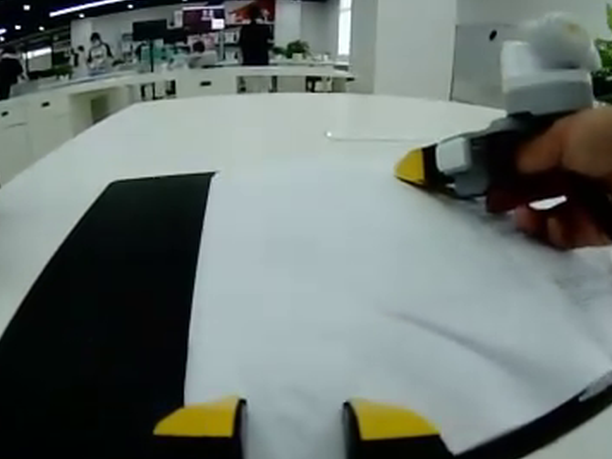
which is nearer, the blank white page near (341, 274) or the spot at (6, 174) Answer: Pretty sure it's the blank white page near (341, 274).
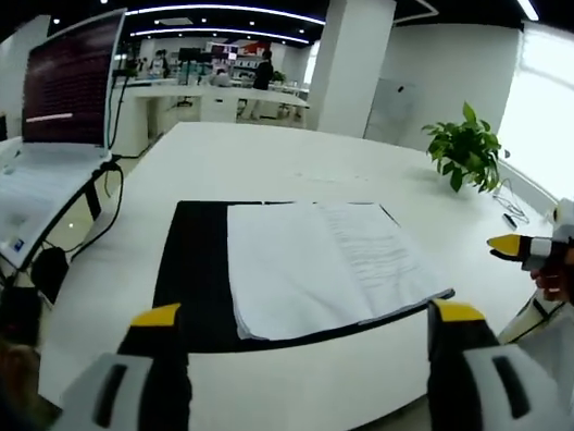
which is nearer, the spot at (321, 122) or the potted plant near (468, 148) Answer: Pretty sure it's the potted plant near (468, 148).
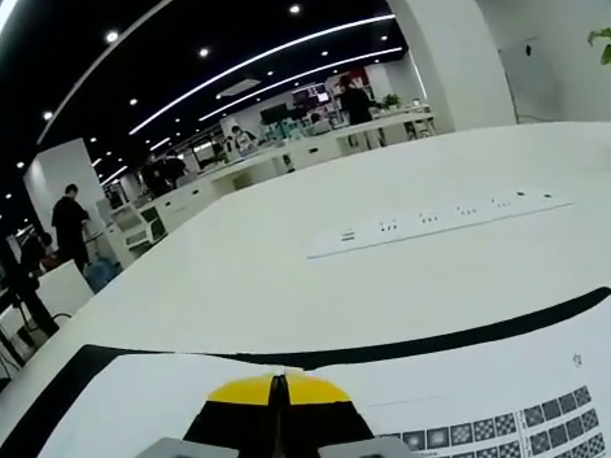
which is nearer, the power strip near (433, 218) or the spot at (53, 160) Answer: Pretty sure it's the power strip near (433, 218).
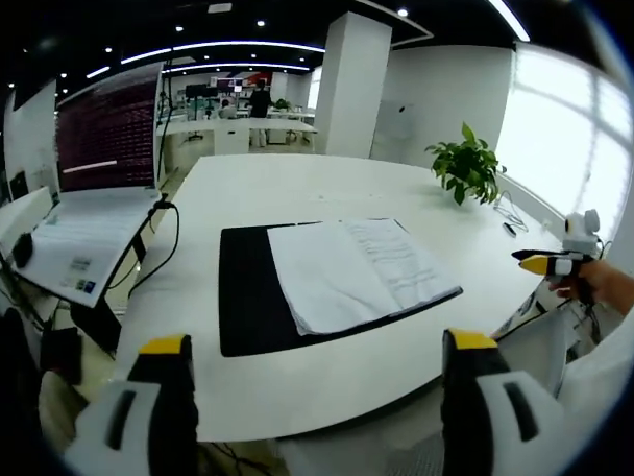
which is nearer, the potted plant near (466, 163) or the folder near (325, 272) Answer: Pretty sure it's the folder.
